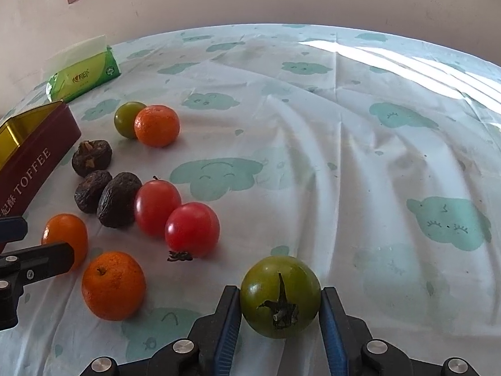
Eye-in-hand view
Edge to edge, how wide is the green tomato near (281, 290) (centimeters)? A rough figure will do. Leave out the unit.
3

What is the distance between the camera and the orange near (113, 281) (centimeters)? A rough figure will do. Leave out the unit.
12

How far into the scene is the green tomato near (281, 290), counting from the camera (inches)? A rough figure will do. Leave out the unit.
4

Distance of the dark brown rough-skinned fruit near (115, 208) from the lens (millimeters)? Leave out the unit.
153

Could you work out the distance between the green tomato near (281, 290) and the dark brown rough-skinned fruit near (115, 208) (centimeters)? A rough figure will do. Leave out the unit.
12

